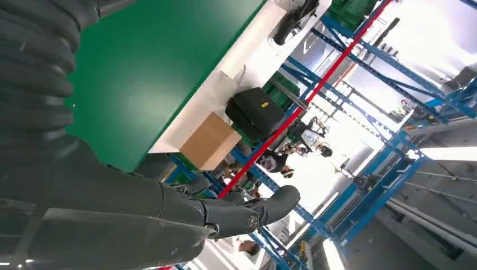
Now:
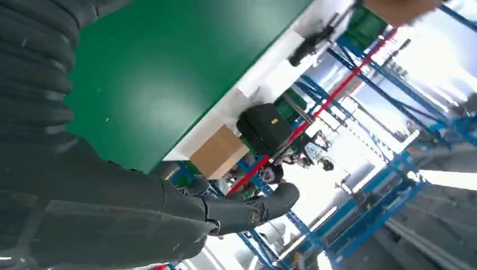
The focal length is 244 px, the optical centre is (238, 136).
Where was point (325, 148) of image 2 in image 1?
[322, 134]
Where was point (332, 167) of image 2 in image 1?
[330, 153]
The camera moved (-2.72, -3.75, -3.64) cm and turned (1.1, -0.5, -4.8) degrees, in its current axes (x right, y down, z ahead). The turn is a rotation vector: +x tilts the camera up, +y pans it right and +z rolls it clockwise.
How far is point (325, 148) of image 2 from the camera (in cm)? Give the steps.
Match in image 1: (322, 134)
Lens distortion: small
With the camera's turn undone = (322, 134) rotated by (-1.1, 0.5, 4.8) degrees = (324, 146)
Shift in y = 146 − 148 = -2 px, too small to triangulate
Depth ≈ 361.7 cm
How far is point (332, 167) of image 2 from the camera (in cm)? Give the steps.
Match in image 1: (330, 153)
Lens distortion: small
With the camera's turn undone = (330, 153) rotated by (-1.1, 0.5, 4.8) degrees = (331, 166)
Shift in x = 331 − 332 = -1 px, too small to triangulate
Depth ≈ 362.0 cm
